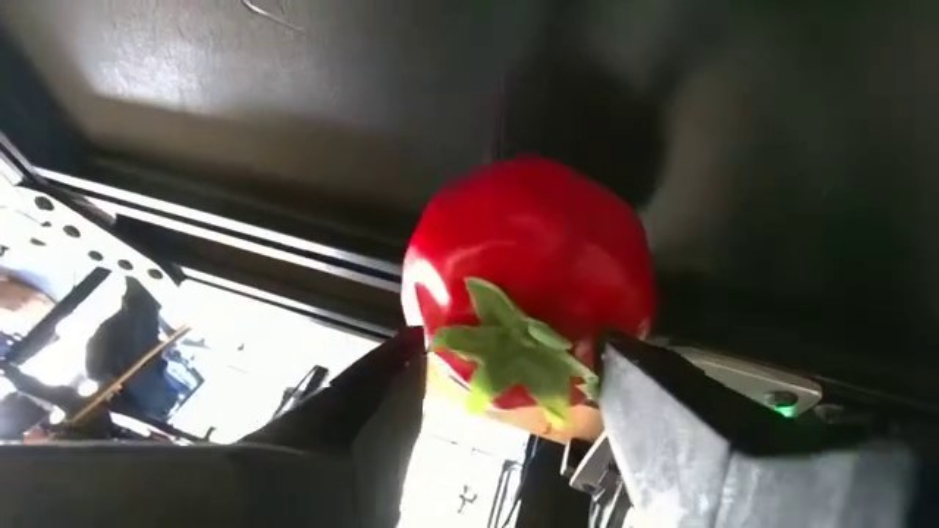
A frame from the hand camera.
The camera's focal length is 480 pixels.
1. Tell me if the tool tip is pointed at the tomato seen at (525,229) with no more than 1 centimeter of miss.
no
